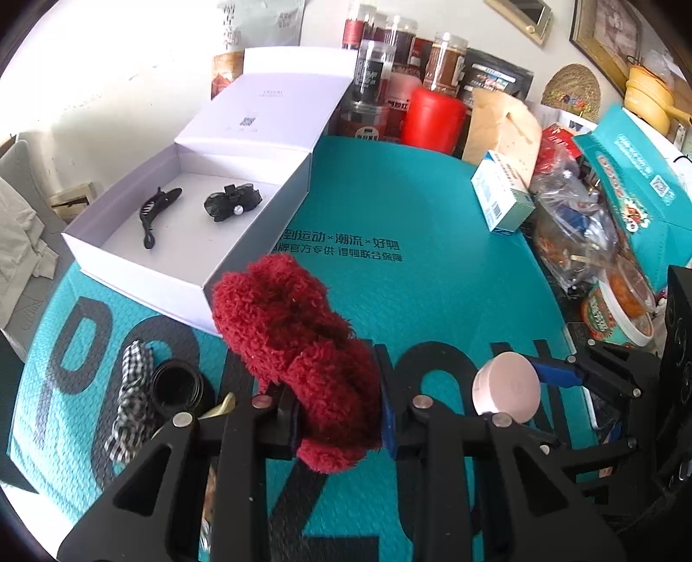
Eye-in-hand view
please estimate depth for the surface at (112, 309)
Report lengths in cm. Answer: 19.3 cm.
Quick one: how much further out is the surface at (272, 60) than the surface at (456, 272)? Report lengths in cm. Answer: 9.5 cm.
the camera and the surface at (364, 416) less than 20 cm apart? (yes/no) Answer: Yes.
